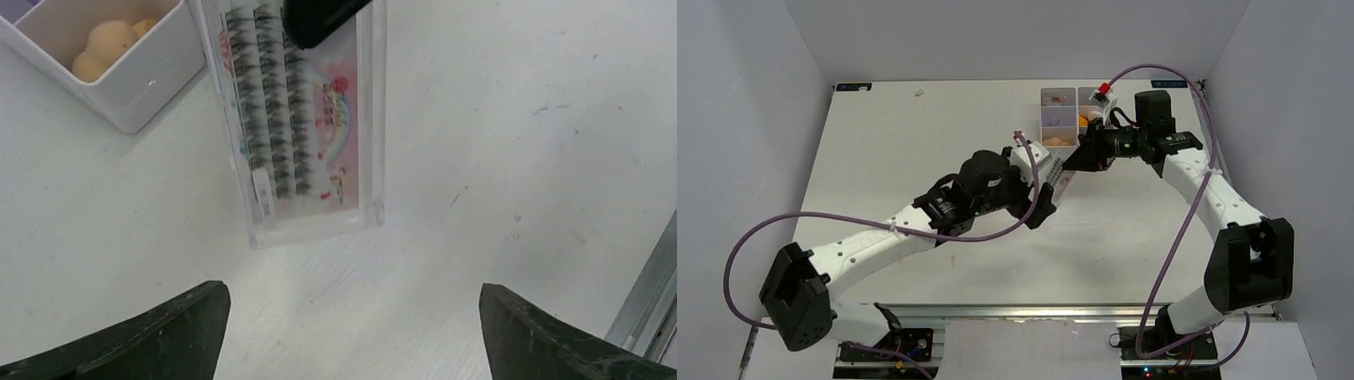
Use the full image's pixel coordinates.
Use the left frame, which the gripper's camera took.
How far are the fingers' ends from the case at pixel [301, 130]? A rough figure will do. 7 cm
